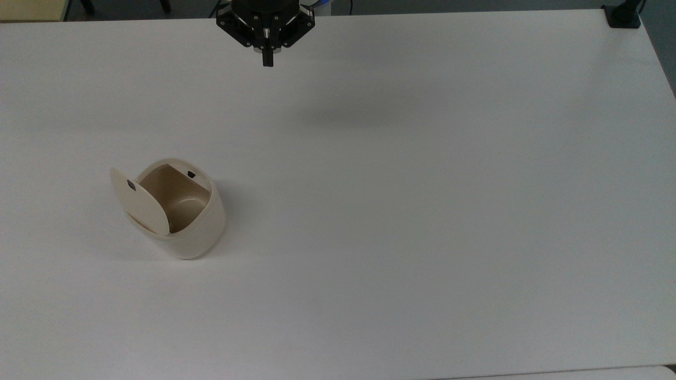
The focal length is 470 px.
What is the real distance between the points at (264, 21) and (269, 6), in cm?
5.7
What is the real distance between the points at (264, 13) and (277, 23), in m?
0.019
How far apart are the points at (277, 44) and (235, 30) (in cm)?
6.1
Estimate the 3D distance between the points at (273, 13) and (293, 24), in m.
0.044
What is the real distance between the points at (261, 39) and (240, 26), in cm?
3.2
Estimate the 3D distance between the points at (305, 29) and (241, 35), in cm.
8.5
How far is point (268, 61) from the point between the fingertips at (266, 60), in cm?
1.7
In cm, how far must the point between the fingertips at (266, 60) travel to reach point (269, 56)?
2.5
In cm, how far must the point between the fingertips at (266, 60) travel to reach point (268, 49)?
3.7
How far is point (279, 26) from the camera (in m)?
0.605
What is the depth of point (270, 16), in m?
0.596
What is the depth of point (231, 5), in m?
0.582
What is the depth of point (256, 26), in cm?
60.3
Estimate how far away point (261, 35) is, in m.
0.617
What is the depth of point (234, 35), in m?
0.621
